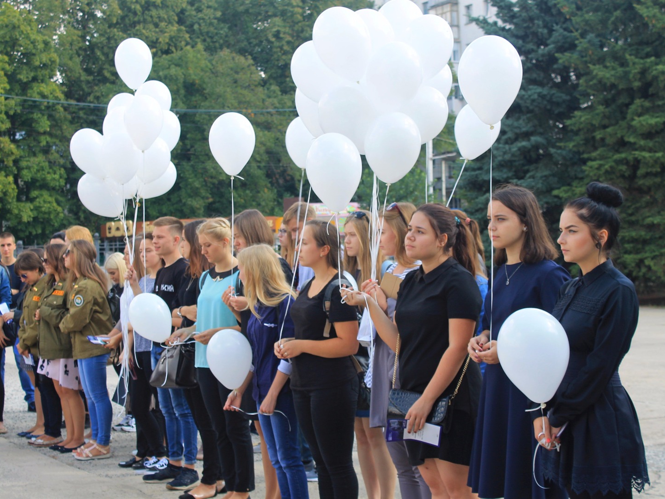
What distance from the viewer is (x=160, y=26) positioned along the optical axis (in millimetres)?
37753

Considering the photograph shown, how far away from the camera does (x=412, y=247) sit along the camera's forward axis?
355 cm

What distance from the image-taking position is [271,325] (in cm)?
448

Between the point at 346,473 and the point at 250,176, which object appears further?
the point at 250,176

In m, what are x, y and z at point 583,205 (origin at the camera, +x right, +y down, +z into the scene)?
(1.07, -0.19, 3.05)

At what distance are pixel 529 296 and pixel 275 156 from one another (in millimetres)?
37737

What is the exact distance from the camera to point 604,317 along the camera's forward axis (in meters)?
2.85

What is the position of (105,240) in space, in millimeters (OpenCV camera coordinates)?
(-11871, -447, 37173)

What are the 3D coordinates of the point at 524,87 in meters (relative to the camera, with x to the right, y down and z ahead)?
(7.13, -6.02, 26.42)

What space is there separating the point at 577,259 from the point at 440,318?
0.72m

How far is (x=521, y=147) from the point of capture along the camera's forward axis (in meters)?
25.5

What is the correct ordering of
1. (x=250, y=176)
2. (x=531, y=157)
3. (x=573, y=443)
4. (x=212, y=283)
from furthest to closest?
(x=250, y=176), (x=531, y=157), (x=212, y=283), (x=573, y=443)

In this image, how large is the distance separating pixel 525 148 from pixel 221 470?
22462 millimetres

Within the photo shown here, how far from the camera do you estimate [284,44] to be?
39764 mm

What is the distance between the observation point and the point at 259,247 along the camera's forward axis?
4458 millimetres

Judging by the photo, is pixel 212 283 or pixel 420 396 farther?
pixel 212 283

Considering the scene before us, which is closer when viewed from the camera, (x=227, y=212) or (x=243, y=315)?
(x=243, y=315)

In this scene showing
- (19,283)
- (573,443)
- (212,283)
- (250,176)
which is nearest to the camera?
(573,443)

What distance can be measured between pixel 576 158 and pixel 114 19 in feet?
77.7

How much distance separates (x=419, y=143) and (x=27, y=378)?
254 inches

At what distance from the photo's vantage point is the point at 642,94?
81.1 feet

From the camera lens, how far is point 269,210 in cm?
3804

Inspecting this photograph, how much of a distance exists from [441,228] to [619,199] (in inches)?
33.7
